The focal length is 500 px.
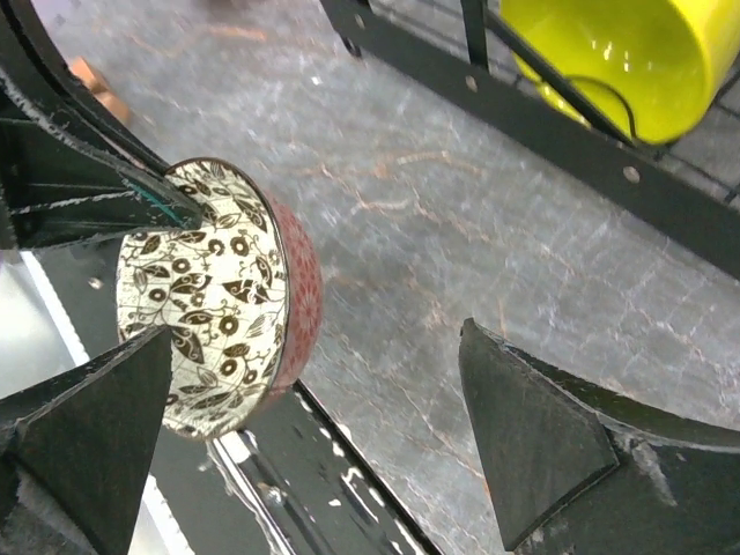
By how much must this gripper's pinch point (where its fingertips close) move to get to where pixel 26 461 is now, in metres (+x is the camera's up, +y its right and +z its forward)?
(-0.010, -0.035, -0.079)

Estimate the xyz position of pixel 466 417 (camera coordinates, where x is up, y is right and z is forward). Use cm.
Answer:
(-7.6, 5.1, 27.7)

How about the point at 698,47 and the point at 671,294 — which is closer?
the point at 698,47

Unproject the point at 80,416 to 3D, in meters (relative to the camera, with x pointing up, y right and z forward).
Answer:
(-0.026, -0.053, 0.086)

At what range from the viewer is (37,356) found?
385mm

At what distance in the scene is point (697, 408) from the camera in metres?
0.248

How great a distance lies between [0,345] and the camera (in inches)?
15.91

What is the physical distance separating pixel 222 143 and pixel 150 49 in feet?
0.549

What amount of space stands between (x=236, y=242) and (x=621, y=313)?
20.1 cm

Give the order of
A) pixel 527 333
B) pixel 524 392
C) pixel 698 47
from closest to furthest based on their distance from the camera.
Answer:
1. pixel 524 392
2. pixel 698 47
3. pixel 527 333

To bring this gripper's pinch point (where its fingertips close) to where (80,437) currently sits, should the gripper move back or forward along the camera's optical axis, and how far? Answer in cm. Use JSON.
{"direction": "back", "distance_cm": 6.3}

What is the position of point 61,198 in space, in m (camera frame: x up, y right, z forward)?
(0.033, -0.128, 0.194)

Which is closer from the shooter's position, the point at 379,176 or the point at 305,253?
the point at 305,253

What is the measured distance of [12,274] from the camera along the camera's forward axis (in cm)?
42.9

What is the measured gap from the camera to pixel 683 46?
0.744ft

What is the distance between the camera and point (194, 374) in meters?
0.236

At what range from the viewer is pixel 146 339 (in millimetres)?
123

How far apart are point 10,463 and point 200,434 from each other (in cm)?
13.7

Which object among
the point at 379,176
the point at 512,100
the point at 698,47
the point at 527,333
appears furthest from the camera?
the point at 379,176

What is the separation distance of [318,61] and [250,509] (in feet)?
1.078

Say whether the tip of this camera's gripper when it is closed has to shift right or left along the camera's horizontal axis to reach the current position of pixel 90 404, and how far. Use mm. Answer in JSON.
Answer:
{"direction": "left", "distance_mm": 37}

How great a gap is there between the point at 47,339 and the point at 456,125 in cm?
36.0

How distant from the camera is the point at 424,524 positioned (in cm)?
26.5

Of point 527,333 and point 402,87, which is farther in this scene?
point 402,87

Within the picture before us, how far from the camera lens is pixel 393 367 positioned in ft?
0.977

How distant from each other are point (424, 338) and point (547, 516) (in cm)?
20.3

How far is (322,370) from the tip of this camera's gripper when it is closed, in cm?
16.7
